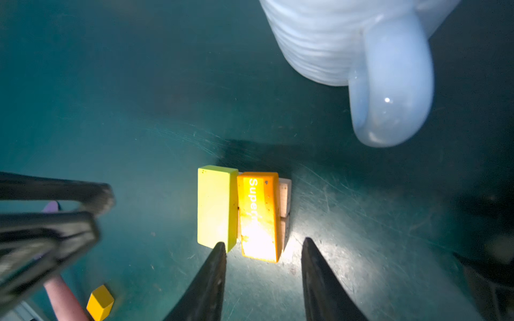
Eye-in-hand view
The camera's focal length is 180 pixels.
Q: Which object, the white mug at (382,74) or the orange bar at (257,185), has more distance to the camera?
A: the orange bar
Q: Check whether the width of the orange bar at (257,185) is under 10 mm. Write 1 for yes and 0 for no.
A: 0
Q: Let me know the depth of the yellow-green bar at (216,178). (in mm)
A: 140 mm
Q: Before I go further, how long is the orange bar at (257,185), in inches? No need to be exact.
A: 2 in
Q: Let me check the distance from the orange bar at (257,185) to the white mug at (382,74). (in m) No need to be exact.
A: 0.09 m
